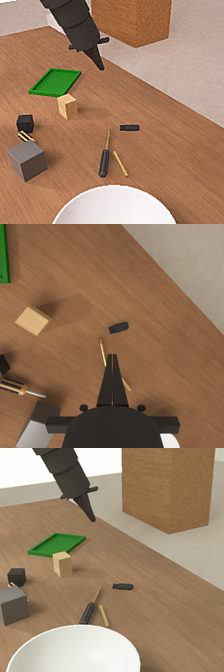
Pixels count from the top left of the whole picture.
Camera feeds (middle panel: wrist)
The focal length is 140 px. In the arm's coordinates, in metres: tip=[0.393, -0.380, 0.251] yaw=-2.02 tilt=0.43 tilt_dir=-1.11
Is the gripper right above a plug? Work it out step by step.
Plug: at (119, 327)
Going straight down, the gripper lands at: (93, 333)
Gap right in the picture: about 0.059 m
Gap up in the picture: about 0.011 m
Picture right, in the arm's axes = (cos(yaw), sin(yaw)) = (cos(-2.02), sin(-2.02)) = (-0.434, -0.901)
Picture up, in the arm's axes = (-sin(yaw), cos(yaw)) = (0.901, -0.434)
Move = gap right * picture right + gap up * picture up = 0.059 * (-0.434, -0.901) + 0.011 * (0.901, -0.434) = (-0.016, -0.058) m
Target = tip + move = (0.393, -0.380) + (-0.016, -0.058) = (0.377, -0.438) m
Distance to move = sqrt((-0.016)^2 + (-0.058)^2) = 0.060 m
Lined up (within 0.02 m)? 0.060 >= 0.02, so no
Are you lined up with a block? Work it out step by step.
Block: at (33, 320)
Going straight down, the gripper lands at: (93, 333)
Gap right in the picture: about -0.106 m
Gap up in the picture: about 0.034 m
Picture right, in the arm's axes = (cos(yaw), sin(yaw)) = (cos(-2.02), sin(-2.02)) = (-0.434, -0.901)
Picture up, in the arm's axes = (-sin(yaw), cos(yaw)) = (0.901, -0.434)
Move = gap right * picture right + gap up * picture up = -0.106 * (-0.434, -0.901) + 0.034 * (0.901, -0.434) = (0.077, 0.081) m
Target = tip + move = (0.393, -0.380) + (0.077, 0.081) = (0.470, -0.299) m
Distance to move = sqrt(0.077^2 + 0.081^2) = 0.112 m
Lined up (within 0.02 m)? 0.112 >= 0.02, so no
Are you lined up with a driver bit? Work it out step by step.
Driver bit: at (126, 384)
Going straight down, the gripper lands at: (93, 333)
Gap right in the picture: about 0.077 m
Gap up in the picture: about -0.127 m
Picture right, in the arm's axes = (cos(yaw), sin(yaw)) = (cos(-2.02), sin(-2.02)) = (-0.434, -0.901)
Picture up, in the arm's axes = (-sin(yaw), cos(yaw)) = (0.901, -0.434)
Move = gap right * picture right + gap up * picture up = 0.077 * (-0.434, -0.901) + (-0.127) * (0.901, -0.434) = (-0.148, -0.014) m
Target = tip + move = (0.393, -0.380) + (-0.148, -0.014) = (0.245, -0.394) m
Distance to move = sqrt((-0.148)^2 + (-0.014)^2) = 0.149 m
Lined up (within 0.02 m)? 0.149 >= 0.02, so no
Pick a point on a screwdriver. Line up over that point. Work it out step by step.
Screwdriver: at (14, 387)
Going straight down, the gripper lands at: (93, 333)
Gap right in the picture: about -0.151 m
Gap up in the picture: about -0.093 m
Picture right, in the arm's axes = (cos(yaw), sin(yaw)) = (cos(-2.02), sin(-2.02)) = (-0.434, -0.901)
Picture up, in the arm's axes = (-sin(yaw), cos(yaw)) = (0.901, -0.434)
Move = gap right * picture right + gap up * picture up = -0.151 * (-0.434, -0.901) + (-0.093) * (0.901, -0.434) = (-0.018, 0.176) m
Target = tip + move = (0.393, -0.380) + (-0.018, 0.176) = (0.375, -0.204) m
Distance to move = sqrt((-0.018)^2 + 0.176^2) = 0.177 m
Lined up before the move (within 0.02 m)? 0.177 >= 0.02, so no
